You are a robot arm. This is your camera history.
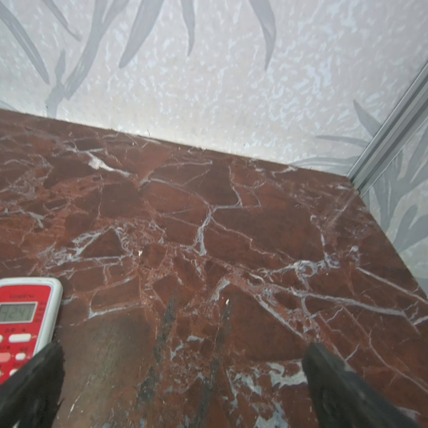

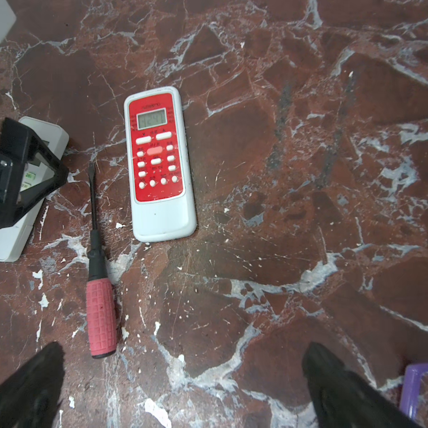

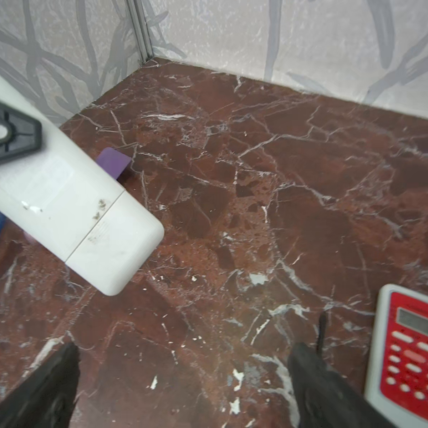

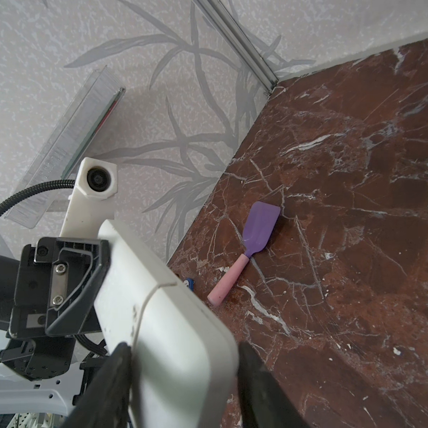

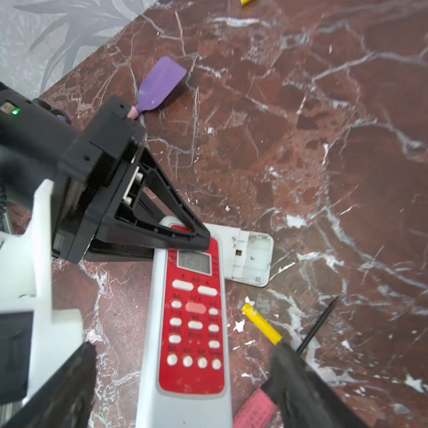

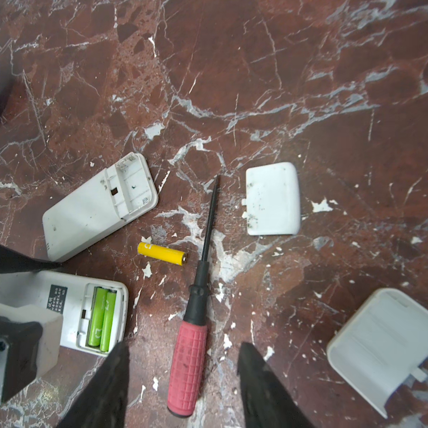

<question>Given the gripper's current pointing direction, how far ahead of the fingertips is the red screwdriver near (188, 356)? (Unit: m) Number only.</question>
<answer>0.045</answer>
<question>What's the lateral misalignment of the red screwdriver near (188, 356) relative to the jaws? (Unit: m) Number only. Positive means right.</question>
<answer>+0.007</answer>
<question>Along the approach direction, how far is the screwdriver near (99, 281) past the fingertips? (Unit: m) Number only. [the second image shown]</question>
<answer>0.093</answer>
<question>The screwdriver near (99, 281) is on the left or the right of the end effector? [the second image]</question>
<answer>left</answer>
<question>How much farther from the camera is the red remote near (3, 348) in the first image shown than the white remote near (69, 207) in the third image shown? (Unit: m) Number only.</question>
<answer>0.033</answer>
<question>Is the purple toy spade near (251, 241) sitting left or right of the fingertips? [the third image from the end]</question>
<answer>right</answer>
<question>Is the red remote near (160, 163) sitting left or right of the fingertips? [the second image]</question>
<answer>left</answer>
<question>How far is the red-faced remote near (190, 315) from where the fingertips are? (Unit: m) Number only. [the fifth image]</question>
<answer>0.053</answer>
